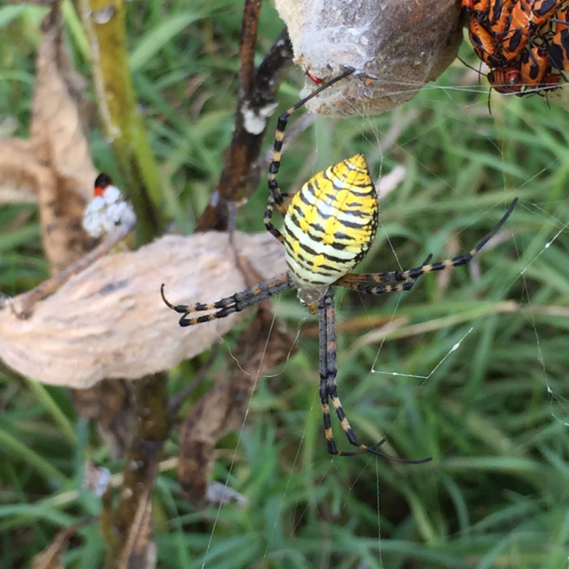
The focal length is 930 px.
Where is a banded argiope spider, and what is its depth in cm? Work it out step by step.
Pixel: (326, 260)
Opposite edges: (329, 450), (334, 78)
Span in the image = √((334 − 329)² + (450 − 78)²) = 372 px
Physical span ≈ 5.2 cm
Depth = focal length × physical span ÷ span in the image = 930 × 5.2 ÷ 372 = 13.0 cm
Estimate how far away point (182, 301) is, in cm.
12.4
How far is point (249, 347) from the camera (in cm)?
14.2
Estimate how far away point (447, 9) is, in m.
0.102
